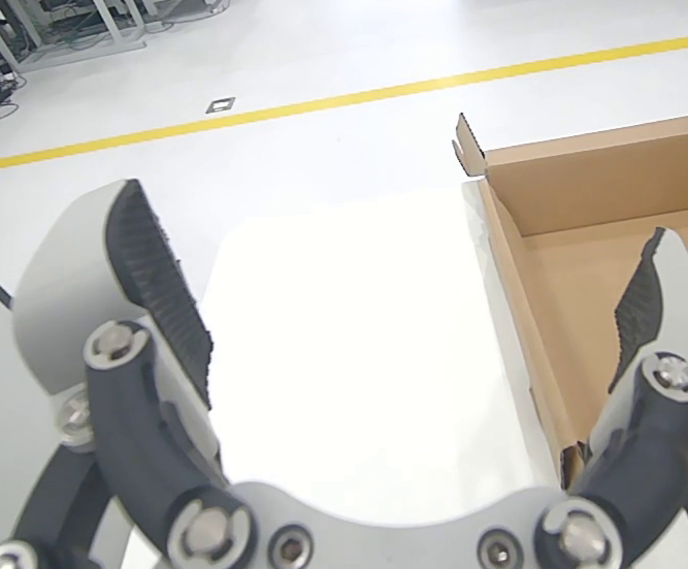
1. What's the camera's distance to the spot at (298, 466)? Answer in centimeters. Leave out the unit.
32.1
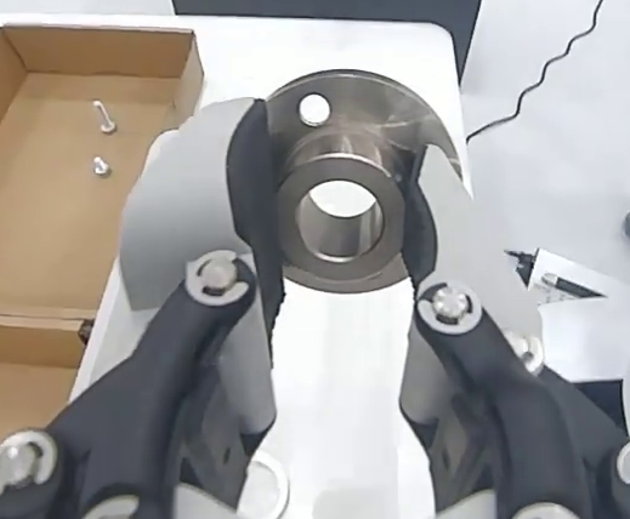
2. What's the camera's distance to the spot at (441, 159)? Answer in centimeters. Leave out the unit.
11.9
